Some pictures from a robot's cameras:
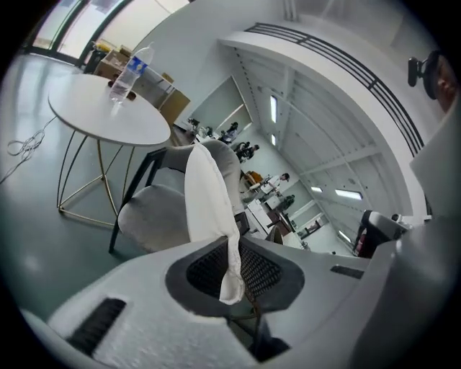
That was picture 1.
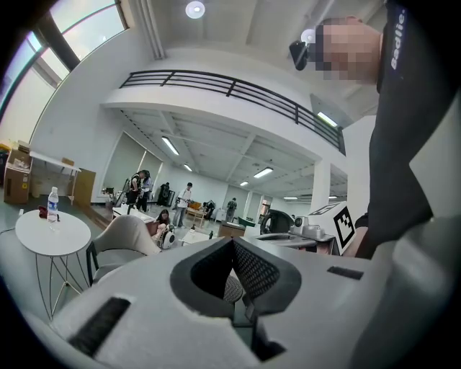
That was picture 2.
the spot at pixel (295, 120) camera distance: 6.3 feet.
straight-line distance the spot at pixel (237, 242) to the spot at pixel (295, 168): 12.0 feet.
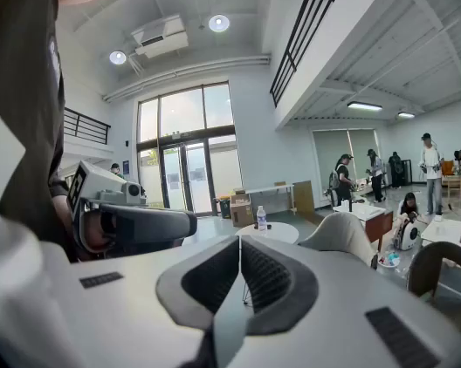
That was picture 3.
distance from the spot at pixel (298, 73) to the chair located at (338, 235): 8.3 feet.
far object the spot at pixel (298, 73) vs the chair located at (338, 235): The spot at pixel (298, 73).
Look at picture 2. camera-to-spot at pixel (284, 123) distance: 5.5 feet.
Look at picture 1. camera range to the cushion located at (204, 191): 0.4 feet.
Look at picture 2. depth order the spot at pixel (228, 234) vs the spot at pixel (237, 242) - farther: The spot at pixel (228, 234).
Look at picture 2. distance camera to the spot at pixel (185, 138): 8.8 feet.
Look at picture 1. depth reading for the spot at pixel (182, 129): 11.3 feet.
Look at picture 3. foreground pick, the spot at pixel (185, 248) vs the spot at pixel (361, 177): The spot at pixel (185, 248).
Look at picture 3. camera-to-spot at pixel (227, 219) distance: 11.4 feet.
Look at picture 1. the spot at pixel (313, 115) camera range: 6.2 feet.
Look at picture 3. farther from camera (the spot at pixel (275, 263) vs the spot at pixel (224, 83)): The spot at pixel (224, 83).
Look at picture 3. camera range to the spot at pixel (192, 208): 13.3 feet.
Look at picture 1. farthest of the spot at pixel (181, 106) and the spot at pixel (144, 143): The spot at pixel (181, 106).
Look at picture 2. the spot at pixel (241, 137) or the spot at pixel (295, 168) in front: The spot at pixel (241, 137).
